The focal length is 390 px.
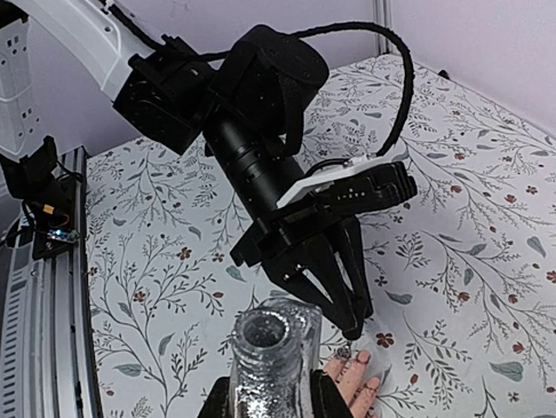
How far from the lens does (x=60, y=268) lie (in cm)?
47.6

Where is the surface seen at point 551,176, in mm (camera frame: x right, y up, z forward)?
(379, 40, 446)

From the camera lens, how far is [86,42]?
27.4cm

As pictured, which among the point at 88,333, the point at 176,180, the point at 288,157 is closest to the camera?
the point at 288,157

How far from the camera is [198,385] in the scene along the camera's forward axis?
1.089 ft

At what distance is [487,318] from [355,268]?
0.531ft

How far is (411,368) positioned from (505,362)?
8.9cm

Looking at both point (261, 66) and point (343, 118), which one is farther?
point (343, 118)

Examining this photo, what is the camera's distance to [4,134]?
1.349 ft

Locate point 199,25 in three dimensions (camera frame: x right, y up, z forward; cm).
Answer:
(-15.2, 35.5, 69.0)

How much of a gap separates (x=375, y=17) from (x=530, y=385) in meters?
0.82

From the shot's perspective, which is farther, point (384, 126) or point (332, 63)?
point (332, 63)

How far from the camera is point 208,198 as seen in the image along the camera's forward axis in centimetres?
53.4

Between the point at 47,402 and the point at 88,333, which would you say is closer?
the point at 47,402

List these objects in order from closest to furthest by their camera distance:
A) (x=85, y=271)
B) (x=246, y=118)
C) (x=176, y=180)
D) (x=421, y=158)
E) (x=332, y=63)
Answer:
(x=246, y=118)
(x=85, y=271)
(x=421, y=158)
(x=176, y=180)
(x=332, y=63)

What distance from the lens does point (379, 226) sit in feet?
1.46

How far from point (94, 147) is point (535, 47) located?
85.2 cm

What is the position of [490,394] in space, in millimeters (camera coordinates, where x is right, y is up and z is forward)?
(181, -160, 274)

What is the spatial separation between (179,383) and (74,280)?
21.9cm

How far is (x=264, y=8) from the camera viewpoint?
2.361 feet

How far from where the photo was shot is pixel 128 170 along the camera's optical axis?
0.63 meters

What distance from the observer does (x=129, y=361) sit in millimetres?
358

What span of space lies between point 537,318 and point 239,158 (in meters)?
0.32
